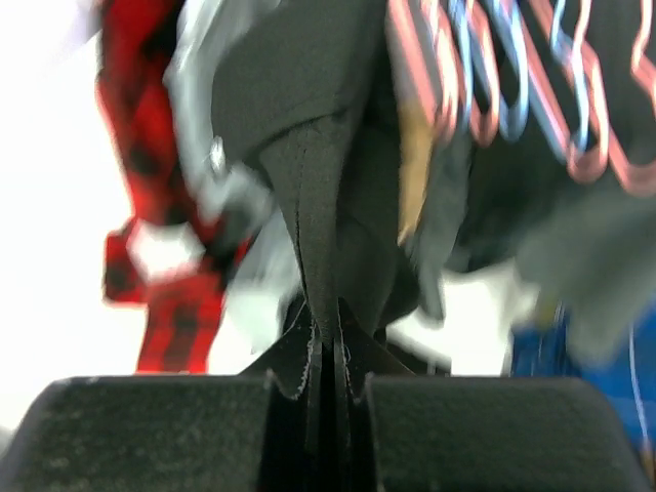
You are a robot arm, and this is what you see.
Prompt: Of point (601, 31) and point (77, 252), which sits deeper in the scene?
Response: Point (77, 252)

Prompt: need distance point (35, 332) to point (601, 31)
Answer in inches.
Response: 28.1 inches

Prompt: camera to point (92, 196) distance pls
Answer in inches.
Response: 25.5 inches

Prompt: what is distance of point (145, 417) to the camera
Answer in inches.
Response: 1.2 inches

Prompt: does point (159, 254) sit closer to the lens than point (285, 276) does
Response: No

